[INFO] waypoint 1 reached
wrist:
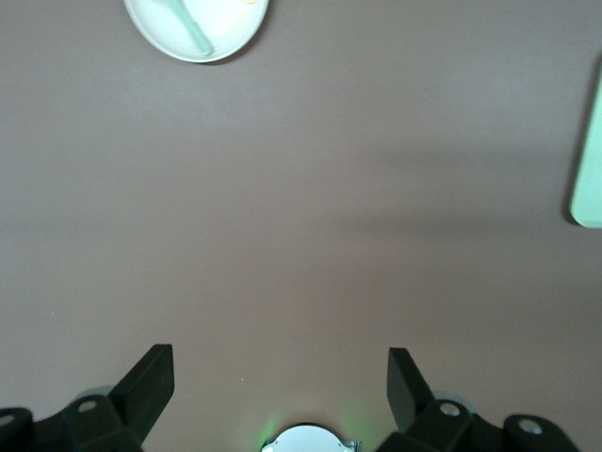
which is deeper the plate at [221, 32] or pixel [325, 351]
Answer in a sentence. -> Ranking the plate at [221, 32] and pixel [325, 351] by depth, the farther comes out as pixel [325, 351].
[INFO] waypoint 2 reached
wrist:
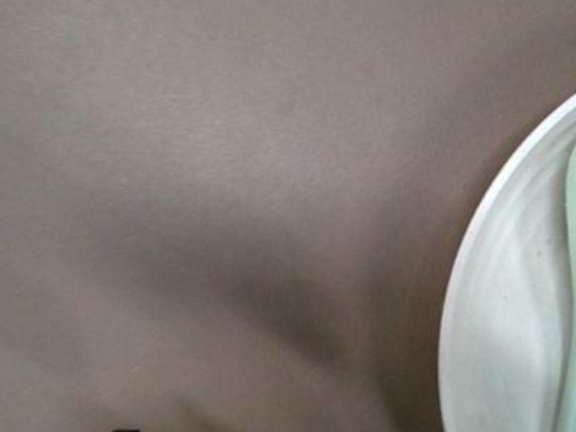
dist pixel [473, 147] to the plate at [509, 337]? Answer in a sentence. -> Going straight from pixel [473, 147] to the plate at [509, 337] covers 68 mm.
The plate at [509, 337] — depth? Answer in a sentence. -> From where the picture was taken, the plate at [509, 337] is about 186 mm away.
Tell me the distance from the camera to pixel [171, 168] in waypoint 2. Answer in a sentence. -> The picture puts pixel [171, 168] in waypoint 2 at a depth of 194 mm.
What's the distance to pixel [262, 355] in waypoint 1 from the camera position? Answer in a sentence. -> Seen from the camera, pixel [262, 355] in waypoint 1 lies at a depth of 673 mm.
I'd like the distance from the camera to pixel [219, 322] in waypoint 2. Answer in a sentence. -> The picture puts pixel [219, 322] in waypoint 2 at a depth of 192 mm.
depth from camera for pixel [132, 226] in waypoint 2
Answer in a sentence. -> From where the picture was taken, pixel [132, 226] in waypoint 2 is about 194 mm away.
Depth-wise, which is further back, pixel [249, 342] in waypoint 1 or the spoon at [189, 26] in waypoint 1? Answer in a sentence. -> Out of pixel [249, 342] in waypoint 1 and the spoon at [189, 26] in waypoint 1, the one further from the camera is pixel [249, 342] in waypoint 1.
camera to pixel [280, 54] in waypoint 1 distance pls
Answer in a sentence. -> Pixel [280, 54] in waypoint 1 appears at a camera distance of 525 mm.
